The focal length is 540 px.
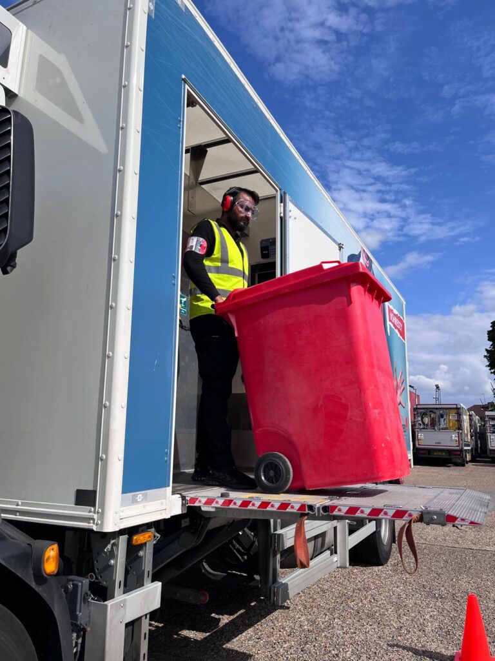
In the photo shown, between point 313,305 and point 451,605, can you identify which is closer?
point 313,305

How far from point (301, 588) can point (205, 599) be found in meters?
0.55

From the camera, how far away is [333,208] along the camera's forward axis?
5.18 metres

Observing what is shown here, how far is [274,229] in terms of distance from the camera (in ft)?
16.5

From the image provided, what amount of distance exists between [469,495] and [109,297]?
1919 mm

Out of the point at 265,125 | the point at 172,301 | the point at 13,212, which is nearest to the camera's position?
the point at 13,212

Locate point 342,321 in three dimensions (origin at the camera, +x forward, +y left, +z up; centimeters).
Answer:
(257, -45, 4)

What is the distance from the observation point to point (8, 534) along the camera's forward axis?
71.4 inches

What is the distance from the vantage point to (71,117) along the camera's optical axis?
7.91 feet

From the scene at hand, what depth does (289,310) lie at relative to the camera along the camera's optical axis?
271 cm

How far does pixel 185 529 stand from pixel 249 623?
1417mm

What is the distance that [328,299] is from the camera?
262cm

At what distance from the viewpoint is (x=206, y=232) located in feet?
10.6

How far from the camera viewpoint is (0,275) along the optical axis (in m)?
2.50

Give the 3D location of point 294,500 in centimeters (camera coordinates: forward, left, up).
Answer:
(229, -20, -72)

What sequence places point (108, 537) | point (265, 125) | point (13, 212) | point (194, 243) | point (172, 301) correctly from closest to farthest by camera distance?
point (13, 212)
point (108, 537)
point (172, 301)
point (194, 243)
point (265, 125)

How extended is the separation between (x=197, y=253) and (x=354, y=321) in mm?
1056

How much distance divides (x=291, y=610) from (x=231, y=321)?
2.33 meters

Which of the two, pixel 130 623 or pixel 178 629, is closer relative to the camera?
pixel 130 623

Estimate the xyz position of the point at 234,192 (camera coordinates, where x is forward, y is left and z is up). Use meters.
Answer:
(3.48, 0.08, 0.89)

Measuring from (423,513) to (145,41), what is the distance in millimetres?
2277

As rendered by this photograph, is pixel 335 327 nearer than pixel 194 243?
Yes

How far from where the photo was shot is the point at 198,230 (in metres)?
3.22
